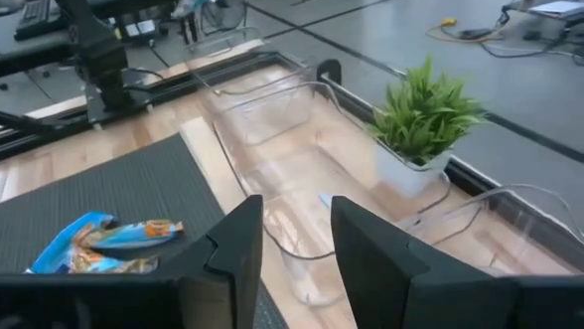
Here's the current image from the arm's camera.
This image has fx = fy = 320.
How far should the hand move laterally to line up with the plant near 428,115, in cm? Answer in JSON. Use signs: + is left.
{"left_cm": -16}
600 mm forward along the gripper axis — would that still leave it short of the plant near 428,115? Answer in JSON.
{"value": false}
